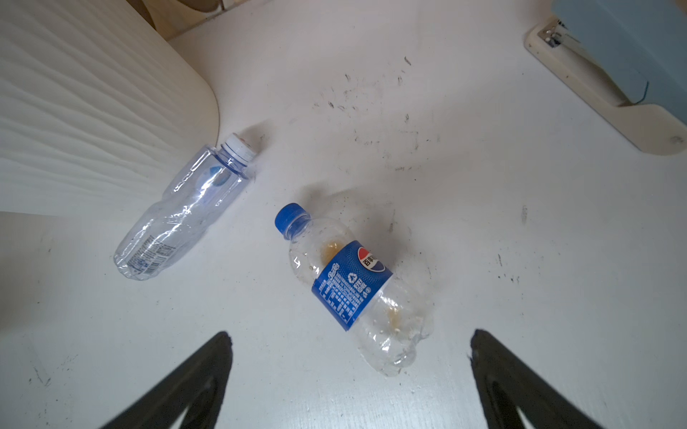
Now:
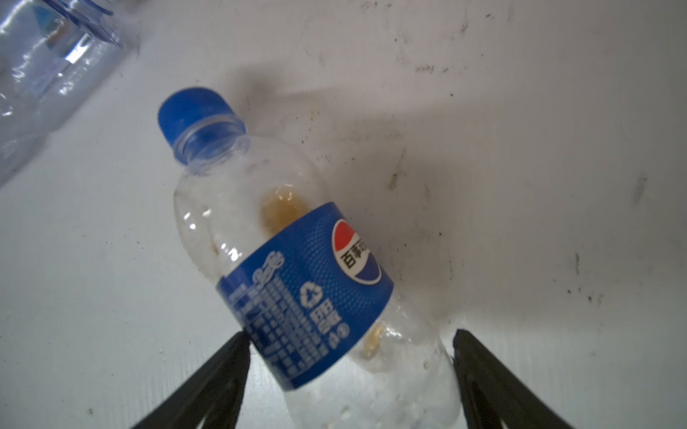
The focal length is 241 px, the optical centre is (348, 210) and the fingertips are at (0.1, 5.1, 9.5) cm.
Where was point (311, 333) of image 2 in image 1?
[355, 293]
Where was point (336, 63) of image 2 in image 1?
[355, 172]
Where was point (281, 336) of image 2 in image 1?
[343, 298]
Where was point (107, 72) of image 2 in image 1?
[239, 191]
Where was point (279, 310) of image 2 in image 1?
[340, 286]
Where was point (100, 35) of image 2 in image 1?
[240, 175]
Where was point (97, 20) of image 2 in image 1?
[239, 169]
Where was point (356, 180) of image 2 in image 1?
[370, 230]
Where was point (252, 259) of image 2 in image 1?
[325, 269]
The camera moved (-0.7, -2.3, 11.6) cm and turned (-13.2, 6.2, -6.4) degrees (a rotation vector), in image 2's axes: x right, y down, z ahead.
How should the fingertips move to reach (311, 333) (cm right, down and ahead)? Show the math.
Match in image 1: (355, 293)
Lens distortion: small
Without the rotation = (355, 293) rotated by (13.2, -6.2, 6.4) degrees = (323, 234)
Disparity in y = 234 - 333 = -99 px
Pixels from centre = 234 - 210 = 24 px
Depth = (focal length * move down - pixels from centre * move ahead) / disparity = (241 * (-2.3) - 24 * 11.6) / (-99) = (-554.3 - 278.4) / (-99) = -832.7 / (-99) = 8.4 cm
Right of the camera ~ -1.3 cm
Down from the camera ~ 4.0 cm
From the fingertips = (right, down, depth) - fingertips = (-1.3, 4.0, 8.4) - (0.1, 5.1, 9.5) = (-1.4, -1.1, -1.1) cm
Would the fingertips close on that exact spot? maybe
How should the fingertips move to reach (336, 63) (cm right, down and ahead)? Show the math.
Match in image 1: (355, 172)
Lens distortion: small, but non-square pixels can throw off triangulation
Depth by eye ~ 13.8 cm
Right of the camera ~ -0.7 cm
Down from the camera ~ -7.8 cm
From the fingertips = (right, down, depth) - fingertips = (-0.7, -7.8, 13.8) - (0.1, 5.1, 9.5) = (-0.8, -12.9, 4.3) cm
Would the fingertips close on that exact spot? no
